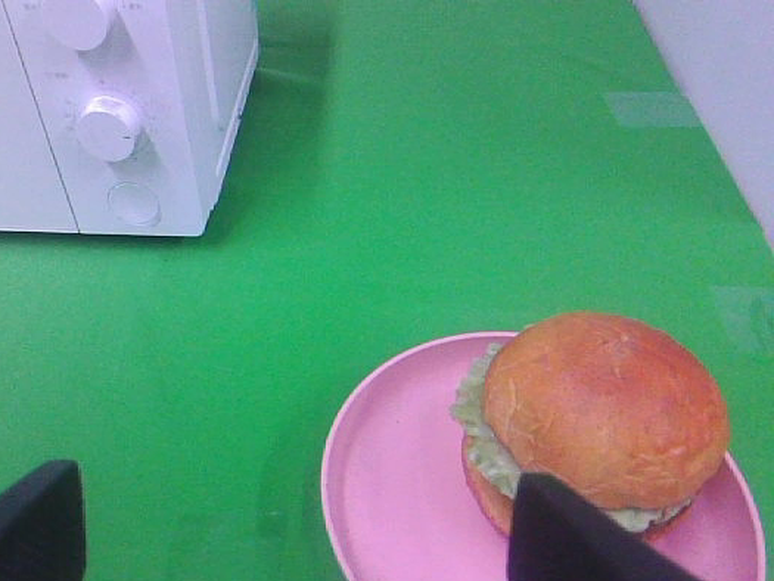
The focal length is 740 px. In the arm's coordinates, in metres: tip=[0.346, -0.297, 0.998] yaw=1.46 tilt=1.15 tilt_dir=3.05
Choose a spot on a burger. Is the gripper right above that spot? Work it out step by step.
Burger: pixel (596, 407)
Spot straight below the gripper: below the image
Offset right in the image ≈ 0.117 m
Offset up in the image ≈ 0.125 m
Image right, in the arm's axes = (cos(yaw), sin(yaw)) = (cos(1.46), sin(1.46)) = (0.111, 0.994)
Image up, in the arm's axes = (-sin(yaw), cos(yaw)) = (-0.994, 0.111)
Move = offset right × image right + offset up × image up = 0.117 × (0.111, 0.994) + 0.125 × (-0.994, 0.111) = (-0.111, 0.130) m
Target = tip + move = (0.346, -0.297) + (-0.111, 0.130) = (0.235, -0.167) m
Distance to move = √((-0.111)² + 0.130²) = 0.171 m
Lined up (within 0.02 m)? 0.171 ≥ 0.02, so no
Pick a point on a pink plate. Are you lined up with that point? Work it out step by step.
Pink plate: pixel (407, 516)
Spot straight below the gripper: below the image
Offset right in the image ≈ 0.049 m
Offset up in the image ≈ 0.136 m
Image right, in the arm's axes = (cos(yaw), sin(yaw)) = (cos(1.46), sin(1.46)) = (0.111, 0.994)
Image up, in the arm's axes = (-sin(yaw), cos(yaw)) = (-0.994, 0.111)
Move = offset right × image right + offset up × image up = 0.049 × (0.111, 0.994) + 0.136 × (-0.994, 0.111) = (-0.130, 0.064) m
Target = tip + move = (0.346, -0.297) + (-0.130, 0.064) = (0.216, -0.233) m
Distance to move = √((-0.130)² + 0.064²) = 0.145 m
Lined up (within 0.02 m)? 0.145 ≥ 0.02, so no
